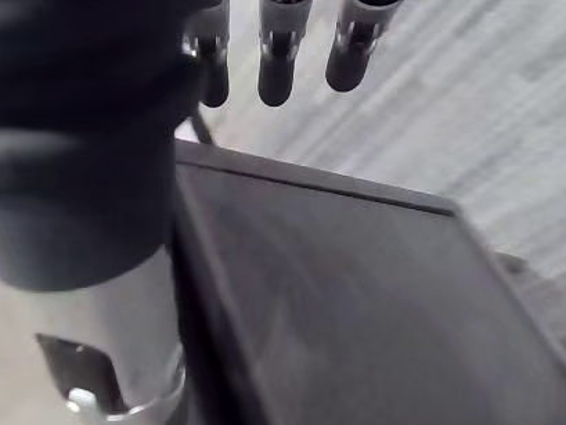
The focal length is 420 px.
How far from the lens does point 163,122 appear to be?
66 mm

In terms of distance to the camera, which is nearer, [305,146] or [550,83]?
[550,83]

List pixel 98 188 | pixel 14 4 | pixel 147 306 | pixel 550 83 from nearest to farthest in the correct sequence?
pixel 14 4 → pixel 98 188 → pixel 147 306 → pixel 550 83

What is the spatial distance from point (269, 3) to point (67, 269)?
10.1cm

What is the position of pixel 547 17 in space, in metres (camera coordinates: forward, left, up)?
(0.693, -0.387, 0.292)

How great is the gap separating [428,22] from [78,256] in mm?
880

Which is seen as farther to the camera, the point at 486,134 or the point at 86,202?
the point at 486,134

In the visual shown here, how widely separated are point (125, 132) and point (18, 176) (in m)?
0.017

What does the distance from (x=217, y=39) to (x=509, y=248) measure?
0.686 m

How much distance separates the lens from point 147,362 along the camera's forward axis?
4.01 inches

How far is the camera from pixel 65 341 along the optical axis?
0.268 feet

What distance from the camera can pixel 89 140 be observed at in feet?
0.190

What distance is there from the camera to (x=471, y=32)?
766mm

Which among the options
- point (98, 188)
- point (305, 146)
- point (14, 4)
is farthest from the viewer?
point (305, 146)

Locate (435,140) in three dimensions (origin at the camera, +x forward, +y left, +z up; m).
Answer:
(0.806, -0.266, 0.130)

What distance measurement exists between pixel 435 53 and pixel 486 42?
0.083m

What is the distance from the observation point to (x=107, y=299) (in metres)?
0.078

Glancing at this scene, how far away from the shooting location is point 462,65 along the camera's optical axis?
775 millimetres

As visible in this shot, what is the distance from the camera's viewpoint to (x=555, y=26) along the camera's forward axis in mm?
686

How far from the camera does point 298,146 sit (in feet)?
3.428

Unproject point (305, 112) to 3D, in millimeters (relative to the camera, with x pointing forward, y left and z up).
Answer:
(1030, -50, 242)

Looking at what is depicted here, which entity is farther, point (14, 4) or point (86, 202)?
point (86, 202)
